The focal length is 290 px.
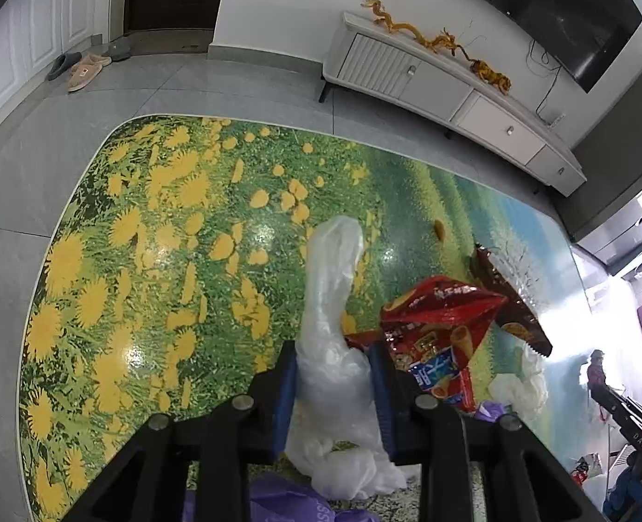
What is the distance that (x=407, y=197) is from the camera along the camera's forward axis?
8.91 inches

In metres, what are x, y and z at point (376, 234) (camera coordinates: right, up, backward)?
(0.039, 0.019, -0.196)

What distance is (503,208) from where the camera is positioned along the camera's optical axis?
0.280 meters

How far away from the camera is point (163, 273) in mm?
140

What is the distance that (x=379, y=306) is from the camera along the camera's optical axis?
0.168 metres

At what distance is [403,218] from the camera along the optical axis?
0.699 ft

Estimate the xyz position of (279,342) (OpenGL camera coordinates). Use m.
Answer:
(-0.022, -0.041, -0.142)

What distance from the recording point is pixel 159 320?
0.128 metres

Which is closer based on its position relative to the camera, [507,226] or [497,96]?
[507,226]

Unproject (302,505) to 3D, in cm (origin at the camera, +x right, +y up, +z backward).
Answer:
(-0.9, -9.6, -8.2)

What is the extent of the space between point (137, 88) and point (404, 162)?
1300mm

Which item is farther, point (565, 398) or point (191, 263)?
point (565, 398)

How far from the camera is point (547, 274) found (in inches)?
9.97

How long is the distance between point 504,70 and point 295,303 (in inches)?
68.62

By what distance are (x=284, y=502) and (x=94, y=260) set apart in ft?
0.525

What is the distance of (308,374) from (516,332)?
0.175m

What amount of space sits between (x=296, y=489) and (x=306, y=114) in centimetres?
119.5

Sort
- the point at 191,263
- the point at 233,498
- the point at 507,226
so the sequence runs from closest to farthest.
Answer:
the point at 233,498 → the point at 191,263 → the point at 507,226

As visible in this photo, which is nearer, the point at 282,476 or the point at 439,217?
the point at 282,476

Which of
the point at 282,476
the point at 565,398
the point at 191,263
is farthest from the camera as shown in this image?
the point at 565,398

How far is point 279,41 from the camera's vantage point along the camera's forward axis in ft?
3.605

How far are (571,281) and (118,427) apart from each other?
47.5 centimetres

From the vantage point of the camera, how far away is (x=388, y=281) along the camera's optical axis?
0.180 meters
